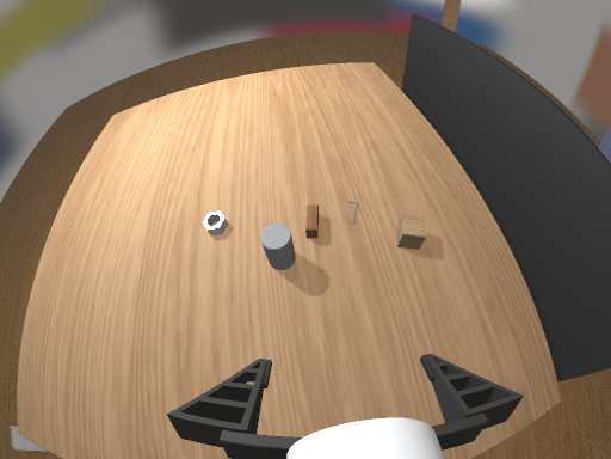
Pixel (304, 422) is at a depth of 0.28m.
The cube located at (411, 232) is at a depth of 0.39m.
The nut located at (214, 219) is at a depth of 0.46m.
The block located at (312, 221) is at a depth of 0.42m.
The cylinder located at (278, 246) is at a depth of 0.35m.
Pixel (418, 121) is at a depth of 0.62m.
